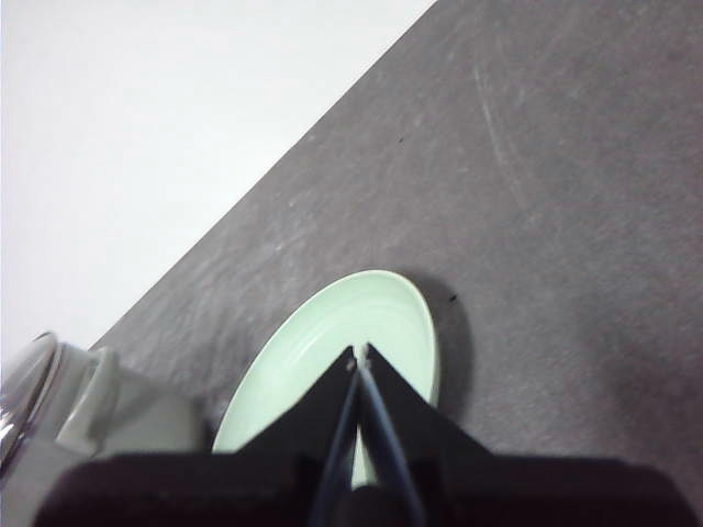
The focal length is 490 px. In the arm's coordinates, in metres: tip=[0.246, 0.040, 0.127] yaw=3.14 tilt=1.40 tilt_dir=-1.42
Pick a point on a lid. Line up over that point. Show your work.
Lid: pixel (28, 387)
Going straight down, the gripper lands: below the image
Error right in the image ≈ -0.278 m
Error up in the image ≈ 0.135 m
Image right, in the arm's axes = (cos(yaw), sin(yaw)) = (cos(3.14), sin(3.14)) = (-1.000, 0.002)
Image up, in the arm's axes = (-sin(yaw), cos(yaw)) = (-0.002, -1.000)
Move = error right × image right + error up × image up = -0.278 × (-1.000, 0.002) + 0.135 × (-0.002, -1.000) = (0.278, -0.136) m
Goal = tip + move = (0.246, 0.040) + (0.278, -0.136) = (0.524, -0.096) m
Distance to move = √(0.278² + (-0.136)²) = 0.309 m
Already lined up (within 0.02 m)? 0.309 ≥ 0.02, so no
